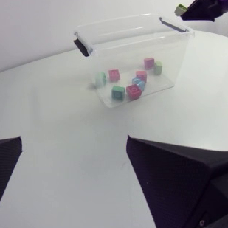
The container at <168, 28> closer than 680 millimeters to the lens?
yep
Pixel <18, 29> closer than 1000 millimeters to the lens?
yep
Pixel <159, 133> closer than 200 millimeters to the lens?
nope
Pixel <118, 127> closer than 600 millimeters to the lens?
yep
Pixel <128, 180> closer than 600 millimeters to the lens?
yep
